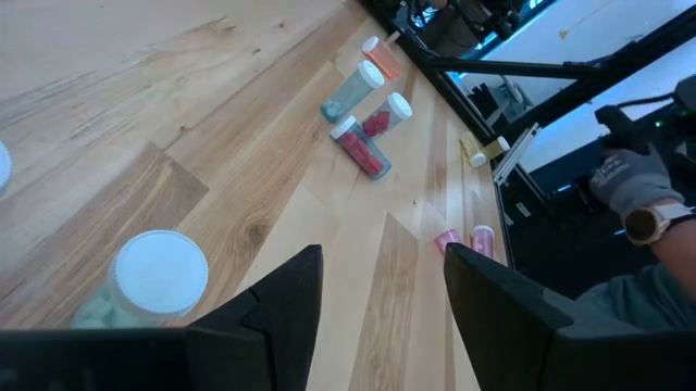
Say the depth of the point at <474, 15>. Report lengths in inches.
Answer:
The camera is 25.4 in from the point at <474, 15>.
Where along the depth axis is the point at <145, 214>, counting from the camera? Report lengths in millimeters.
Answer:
It's about 171 mm away.
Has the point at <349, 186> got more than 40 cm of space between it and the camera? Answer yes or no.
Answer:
No
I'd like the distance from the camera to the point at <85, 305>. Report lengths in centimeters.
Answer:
The camera is 13.6 cm from the point at <85, 305>.
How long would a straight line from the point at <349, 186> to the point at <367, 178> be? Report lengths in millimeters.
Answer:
The distance is about 33 mm.
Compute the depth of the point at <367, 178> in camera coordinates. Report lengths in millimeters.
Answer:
The camera is 338 mm from the point at <367, 178>.
